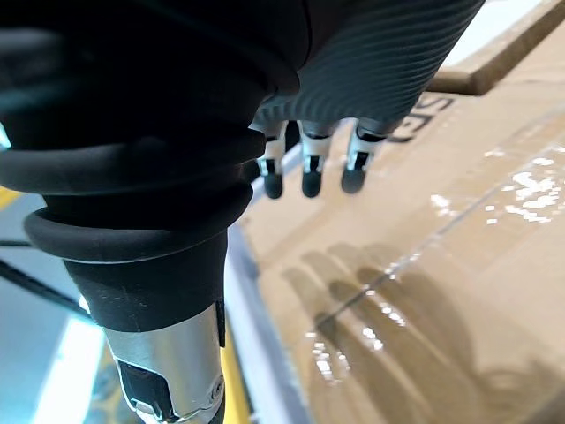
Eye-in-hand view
Which of the spot at pixel column 515, row 88 and the spot at pixel column 485, row 359 is the camera farther from?

the spot at pixel column 515, row 88

Next: the spot at pixel column 424, row 299 or the spot at pixel column 448, row 374, which is closer to the camera?

the spot at pixel column 448, row 374

what depth is the spot at pixel column 406, row 347 at

15.0 cm

the spot at pixel column 397, row 310 or the spot at pixel column 483, row 353 nearer to camera

the spot at pixel column 483, row 353

